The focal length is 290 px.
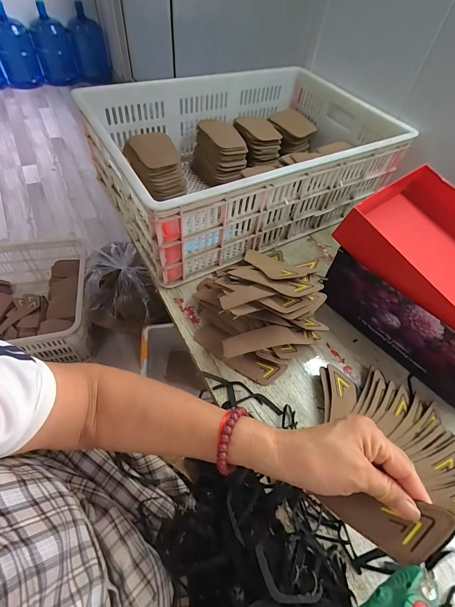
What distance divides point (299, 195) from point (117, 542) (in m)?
0.588

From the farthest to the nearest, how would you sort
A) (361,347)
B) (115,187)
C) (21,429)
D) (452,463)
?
1. (115,187)
2. (361,347)
3. (452,463)
4. (21,429)

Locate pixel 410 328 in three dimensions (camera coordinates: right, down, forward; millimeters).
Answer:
(280, 38, 452)

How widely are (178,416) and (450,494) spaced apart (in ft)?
1.204

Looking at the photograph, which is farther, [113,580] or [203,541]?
[203,541]

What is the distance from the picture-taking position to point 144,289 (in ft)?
3.132

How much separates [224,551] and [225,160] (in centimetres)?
75.0

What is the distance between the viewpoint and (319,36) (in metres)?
0.784

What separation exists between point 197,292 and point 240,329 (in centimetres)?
12.3

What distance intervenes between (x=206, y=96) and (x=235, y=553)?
0.927 m

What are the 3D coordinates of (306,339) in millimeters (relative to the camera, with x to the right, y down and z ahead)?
(124, 56, 462)

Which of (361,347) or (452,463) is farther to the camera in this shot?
(361,347)

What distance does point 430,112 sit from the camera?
0.706 meters

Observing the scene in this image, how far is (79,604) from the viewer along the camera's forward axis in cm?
18.8

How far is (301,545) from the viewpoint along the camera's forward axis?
332mm

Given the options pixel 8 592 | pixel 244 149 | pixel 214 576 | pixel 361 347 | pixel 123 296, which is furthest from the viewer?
pixel 123 296

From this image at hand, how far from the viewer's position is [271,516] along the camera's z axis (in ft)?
1.139

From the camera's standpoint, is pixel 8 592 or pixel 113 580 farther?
pixel 113 580

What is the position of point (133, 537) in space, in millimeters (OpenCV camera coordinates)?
(-96, 239, 301)

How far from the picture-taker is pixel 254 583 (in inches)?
11.95

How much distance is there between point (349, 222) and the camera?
460mm

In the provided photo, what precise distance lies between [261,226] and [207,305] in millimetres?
197

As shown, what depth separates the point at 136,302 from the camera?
0.947 meters
